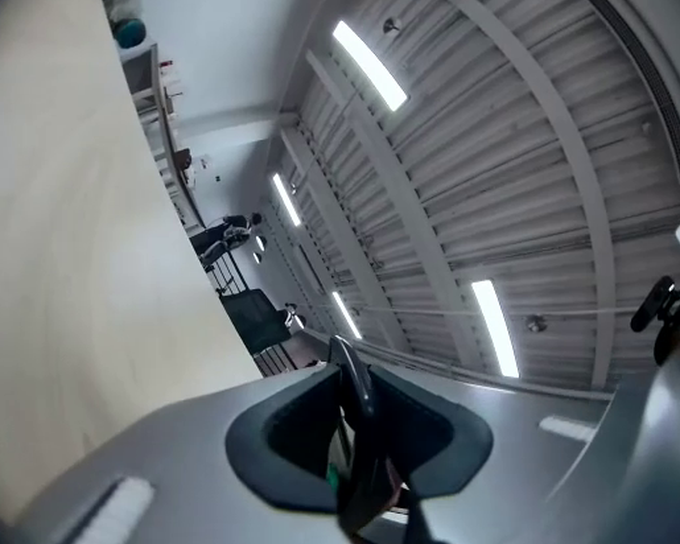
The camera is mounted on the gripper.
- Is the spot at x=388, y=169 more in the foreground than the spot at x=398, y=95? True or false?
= False
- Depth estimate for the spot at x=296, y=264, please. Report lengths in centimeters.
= 508
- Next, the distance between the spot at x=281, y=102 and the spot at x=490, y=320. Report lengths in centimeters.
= 463
